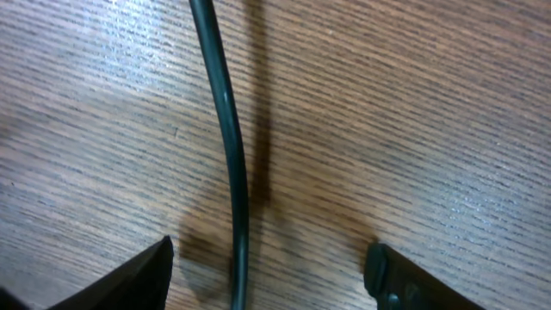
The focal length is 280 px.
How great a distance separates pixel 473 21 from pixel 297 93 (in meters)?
0.06

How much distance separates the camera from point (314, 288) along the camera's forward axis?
0.10 metres

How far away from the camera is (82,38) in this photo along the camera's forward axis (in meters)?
0.09

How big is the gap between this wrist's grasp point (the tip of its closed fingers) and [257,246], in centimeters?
0.8

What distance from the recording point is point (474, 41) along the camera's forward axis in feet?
0.27

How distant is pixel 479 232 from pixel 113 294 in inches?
4.32

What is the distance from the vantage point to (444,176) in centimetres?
9.0

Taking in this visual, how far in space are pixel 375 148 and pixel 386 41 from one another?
0.03 metres

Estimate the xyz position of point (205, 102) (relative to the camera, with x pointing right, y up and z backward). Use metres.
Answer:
(-0.022, 0.017, -0.092)

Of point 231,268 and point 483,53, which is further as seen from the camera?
point 231,268

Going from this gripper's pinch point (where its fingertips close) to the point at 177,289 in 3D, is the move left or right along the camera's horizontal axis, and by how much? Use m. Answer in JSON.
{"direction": "left", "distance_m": 0.036}

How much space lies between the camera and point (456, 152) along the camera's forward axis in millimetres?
88

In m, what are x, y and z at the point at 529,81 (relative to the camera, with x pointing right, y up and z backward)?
(0.077, 0.022, -0.083)

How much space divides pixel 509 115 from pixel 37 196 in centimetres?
16.4

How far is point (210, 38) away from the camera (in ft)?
0.26

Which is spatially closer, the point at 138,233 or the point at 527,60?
the point at 527,60

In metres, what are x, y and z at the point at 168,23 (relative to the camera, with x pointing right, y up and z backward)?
(-0.033, 0.041, -0.088)

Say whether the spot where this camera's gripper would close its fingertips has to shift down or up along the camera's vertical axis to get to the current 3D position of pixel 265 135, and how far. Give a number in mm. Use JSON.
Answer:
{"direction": "up", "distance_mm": 41}

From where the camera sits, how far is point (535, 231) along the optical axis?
0.09 metres

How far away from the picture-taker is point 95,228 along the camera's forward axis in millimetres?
104

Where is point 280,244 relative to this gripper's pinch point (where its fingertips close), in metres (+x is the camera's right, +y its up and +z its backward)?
(0.003, 0.003, -0.005)

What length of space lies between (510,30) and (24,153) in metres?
0.17

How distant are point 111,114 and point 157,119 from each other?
0.02 m

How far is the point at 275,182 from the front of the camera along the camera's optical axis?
0.311ft
